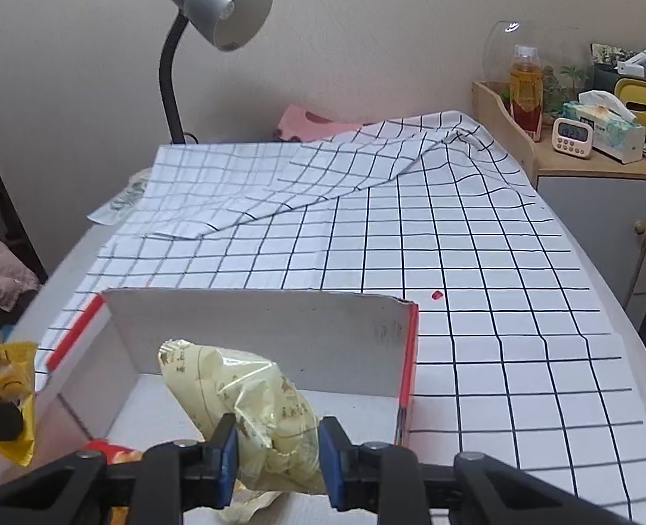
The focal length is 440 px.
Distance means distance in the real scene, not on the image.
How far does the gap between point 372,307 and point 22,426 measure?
0.793 ft

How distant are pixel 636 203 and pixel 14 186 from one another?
1.505 metres

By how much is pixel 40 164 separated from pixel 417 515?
1.258 metres

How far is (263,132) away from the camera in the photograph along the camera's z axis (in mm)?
993

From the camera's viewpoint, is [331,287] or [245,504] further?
[331,287]

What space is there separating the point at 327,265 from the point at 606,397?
35.2 cm

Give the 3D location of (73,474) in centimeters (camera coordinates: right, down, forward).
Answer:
(-4.9, 4.1, 7.1)

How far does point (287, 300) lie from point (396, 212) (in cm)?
34.7

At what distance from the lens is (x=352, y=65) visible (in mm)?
903

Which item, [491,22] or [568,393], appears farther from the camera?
[491,22]

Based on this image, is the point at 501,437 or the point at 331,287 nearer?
the point at 501,437

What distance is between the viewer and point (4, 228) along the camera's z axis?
257.2 centimetres

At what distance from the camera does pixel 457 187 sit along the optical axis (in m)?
0.679

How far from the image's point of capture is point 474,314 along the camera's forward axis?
44.7cm

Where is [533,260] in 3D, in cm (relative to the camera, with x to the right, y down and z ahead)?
(26.2, -0.9, 51.0)

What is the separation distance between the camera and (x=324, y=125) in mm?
961

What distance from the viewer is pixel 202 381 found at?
14.1 cm

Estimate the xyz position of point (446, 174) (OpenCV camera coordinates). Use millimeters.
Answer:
(203, -147, 705)

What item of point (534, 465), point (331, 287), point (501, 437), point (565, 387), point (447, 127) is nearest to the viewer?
point (534, 465)

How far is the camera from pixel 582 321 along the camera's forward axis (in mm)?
414

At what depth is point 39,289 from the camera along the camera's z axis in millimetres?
958

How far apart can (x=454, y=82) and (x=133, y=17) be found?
2.357 feet

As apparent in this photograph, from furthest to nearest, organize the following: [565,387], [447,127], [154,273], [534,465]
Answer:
1. [447,127]
2. [154,273]
3. [565,387]
4. [534,465]
